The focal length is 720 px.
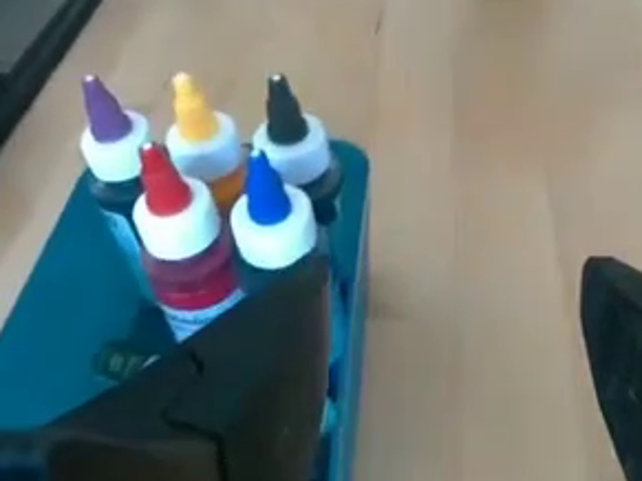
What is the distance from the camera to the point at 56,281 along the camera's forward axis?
0.29 m

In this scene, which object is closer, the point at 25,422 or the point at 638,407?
the point at 638,407

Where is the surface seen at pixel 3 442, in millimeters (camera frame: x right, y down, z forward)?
(-17, 11, 40)

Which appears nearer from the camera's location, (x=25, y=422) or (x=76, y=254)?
(x=25, y=422)

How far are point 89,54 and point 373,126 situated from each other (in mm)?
234

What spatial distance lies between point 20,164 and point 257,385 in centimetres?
40.7

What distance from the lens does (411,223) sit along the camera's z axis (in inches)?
13.98

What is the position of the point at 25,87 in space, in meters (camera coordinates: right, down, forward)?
(-0.199, -0.105, 0.491)

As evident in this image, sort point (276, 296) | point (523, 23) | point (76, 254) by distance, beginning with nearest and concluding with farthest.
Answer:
point (276, 296) < point (76, 254) < point (523, 23)

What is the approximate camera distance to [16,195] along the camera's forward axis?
41.8cm

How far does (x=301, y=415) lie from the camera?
3.51 inches

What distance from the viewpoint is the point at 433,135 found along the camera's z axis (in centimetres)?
40.0

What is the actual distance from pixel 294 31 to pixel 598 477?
1.176ft

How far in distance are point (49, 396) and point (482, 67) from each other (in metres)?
0.31

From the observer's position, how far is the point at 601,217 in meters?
0.34

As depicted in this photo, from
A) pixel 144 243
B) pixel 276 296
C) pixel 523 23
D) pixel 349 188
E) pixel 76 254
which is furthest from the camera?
pixel 523 23

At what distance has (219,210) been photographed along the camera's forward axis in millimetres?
274

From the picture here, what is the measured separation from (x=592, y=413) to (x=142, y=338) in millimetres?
196

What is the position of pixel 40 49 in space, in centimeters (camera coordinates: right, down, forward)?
(-20.3, -14.0, 52.4)

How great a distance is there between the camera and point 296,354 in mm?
86

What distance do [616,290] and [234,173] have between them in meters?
0.20

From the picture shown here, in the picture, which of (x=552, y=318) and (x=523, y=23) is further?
(x=523, y=23)

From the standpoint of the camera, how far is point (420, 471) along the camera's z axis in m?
0.27
